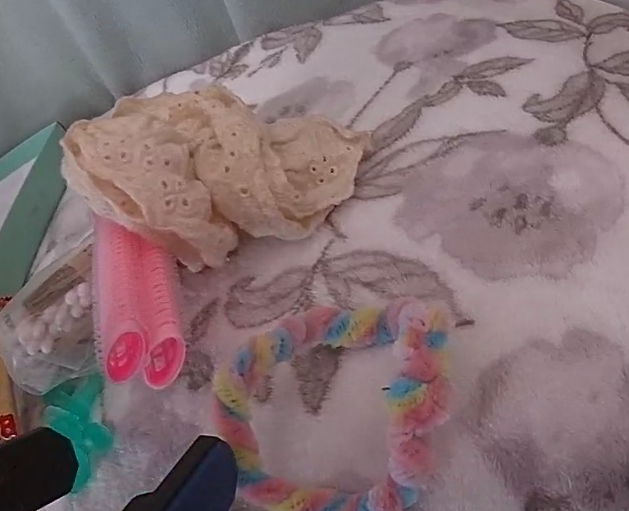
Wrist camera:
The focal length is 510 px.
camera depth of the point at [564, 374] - 4.5 inches
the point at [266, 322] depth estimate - 6.6 inches
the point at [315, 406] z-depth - 5.5 inches
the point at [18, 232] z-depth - 10.6 inches
